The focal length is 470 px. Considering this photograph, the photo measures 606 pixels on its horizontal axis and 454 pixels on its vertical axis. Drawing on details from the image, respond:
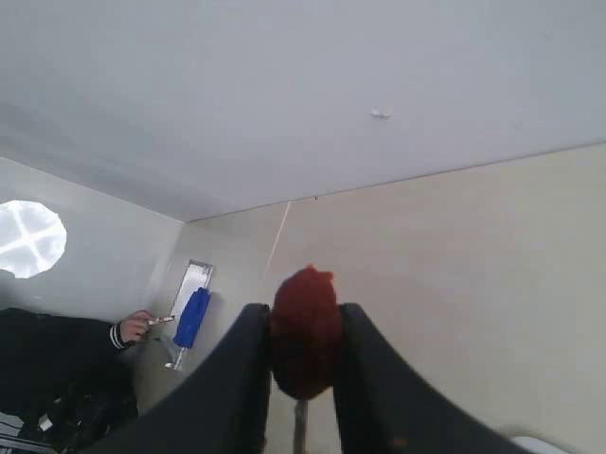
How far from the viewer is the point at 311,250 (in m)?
0.77

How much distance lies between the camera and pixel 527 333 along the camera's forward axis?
356 millimetres

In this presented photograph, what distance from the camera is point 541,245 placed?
376mm

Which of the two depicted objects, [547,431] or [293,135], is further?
[293,135]

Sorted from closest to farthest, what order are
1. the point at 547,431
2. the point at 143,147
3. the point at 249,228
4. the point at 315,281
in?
the point at 315,281 → the point at 547,431 → the point at 143,147 → the point at 249,228

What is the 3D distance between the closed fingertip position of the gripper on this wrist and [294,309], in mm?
24

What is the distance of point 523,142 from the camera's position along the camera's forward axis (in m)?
0.41

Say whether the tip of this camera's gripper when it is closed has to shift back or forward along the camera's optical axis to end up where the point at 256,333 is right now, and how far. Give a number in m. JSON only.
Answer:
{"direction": "back", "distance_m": 0.022}

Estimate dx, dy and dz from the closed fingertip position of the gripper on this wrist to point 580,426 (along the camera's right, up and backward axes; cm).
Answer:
(17.7, -10.6, -17.6)

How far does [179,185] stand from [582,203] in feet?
3.23

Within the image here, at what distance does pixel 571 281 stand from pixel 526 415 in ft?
0.33

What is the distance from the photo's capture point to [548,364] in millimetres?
332

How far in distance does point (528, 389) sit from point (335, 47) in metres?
0.28

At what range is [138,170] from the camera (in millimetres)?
1154

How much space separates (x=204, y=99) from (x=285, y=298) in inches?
18.78

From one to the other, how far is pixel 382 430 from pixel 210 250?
1.40m

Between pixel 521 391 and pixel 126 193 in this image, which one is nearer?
pixel 521 391

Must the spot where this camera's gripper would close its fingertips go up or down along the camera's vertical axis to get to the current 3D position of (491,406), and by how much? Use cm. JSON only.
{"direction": "down", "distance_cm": 11.9}

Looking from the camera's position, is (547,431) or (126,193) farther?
(126,193)

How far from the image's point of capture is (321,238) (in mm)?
746

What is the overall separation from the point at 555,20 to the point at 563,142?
157 millimetres

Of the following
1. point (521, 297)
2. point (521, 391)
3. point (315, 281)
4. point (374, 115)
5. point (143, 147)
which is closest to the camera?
point (315, 281)

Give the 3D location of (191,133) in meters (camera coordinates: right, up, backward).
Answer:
(-0.163, 0.111, -0.696)

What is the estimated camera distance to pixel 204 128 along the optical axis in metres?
0.65

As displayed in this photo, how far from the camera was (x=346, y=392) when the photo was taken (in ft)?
0.32

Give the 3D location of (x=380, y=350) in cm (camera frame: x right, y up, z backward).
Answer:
(1.5, -2.8, -9.2)

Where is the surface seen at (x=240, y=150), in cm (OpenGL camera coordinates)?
(-9.1, 8.6, -70.3)
